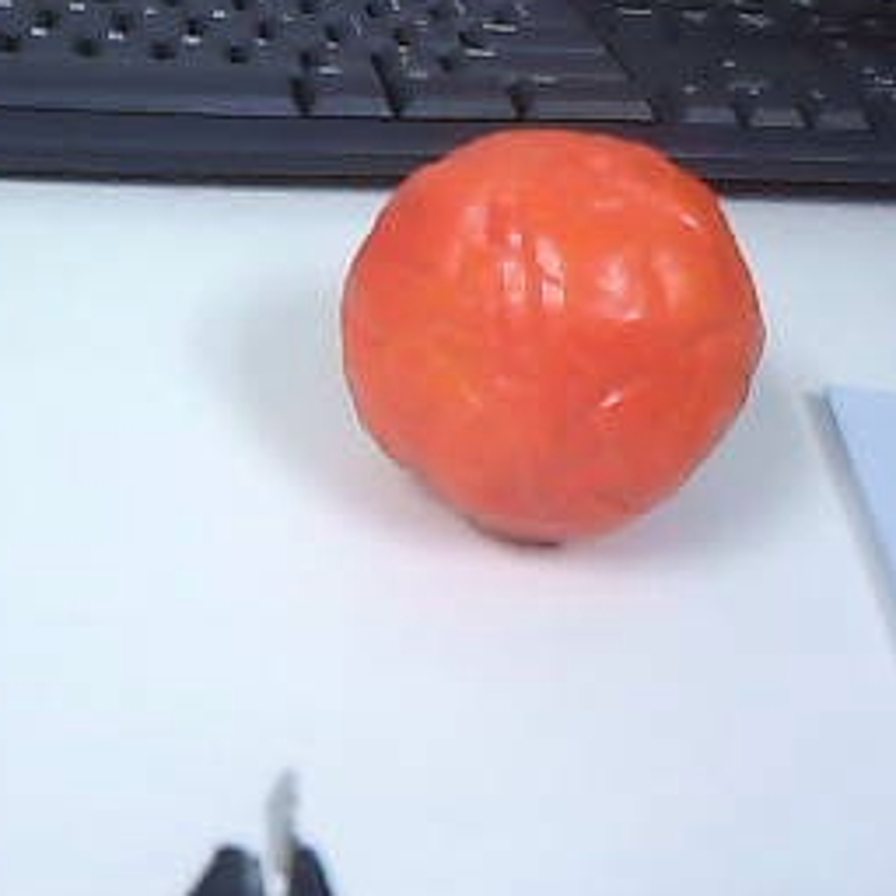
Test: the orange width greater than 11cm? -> No
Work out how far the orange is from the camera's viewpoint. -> 25.8cm
